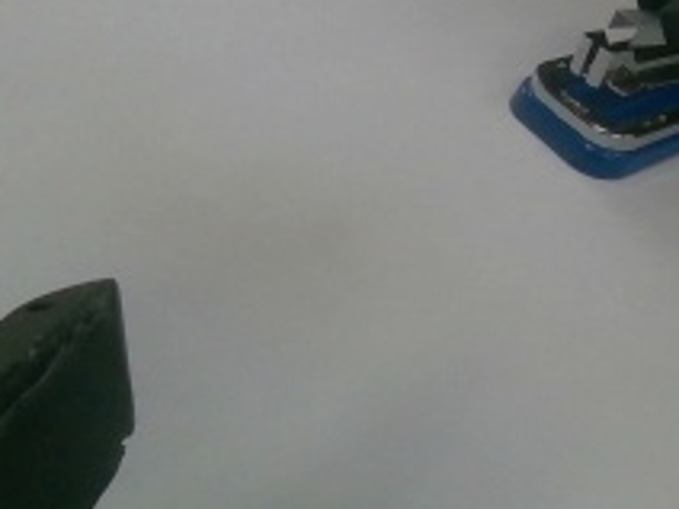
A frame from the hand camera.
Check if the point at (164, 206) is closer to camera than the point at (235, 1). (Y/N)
Y
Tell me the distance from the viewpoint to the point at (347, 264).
about 21.2 cm
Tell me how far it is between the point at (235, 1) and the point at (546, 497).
about 24.5 cm
